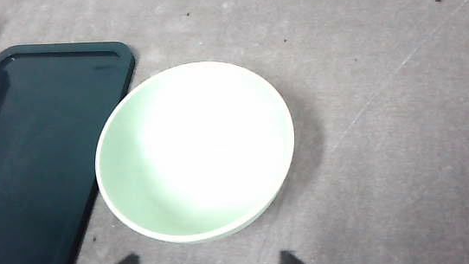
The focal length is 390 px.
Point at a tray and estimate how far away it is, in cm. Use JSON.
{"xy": [2, 189], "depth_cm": 34.2}
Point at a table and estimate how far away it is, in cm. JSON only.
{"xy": [373, 94], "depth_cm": 31.1}
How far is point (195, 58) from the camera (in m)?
0.370
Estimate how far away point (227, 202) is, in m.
0.298
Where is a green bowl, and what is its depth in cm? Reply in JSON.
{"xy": [195, 151], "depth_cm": 32.7}
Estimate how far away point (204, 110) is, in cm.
32.4
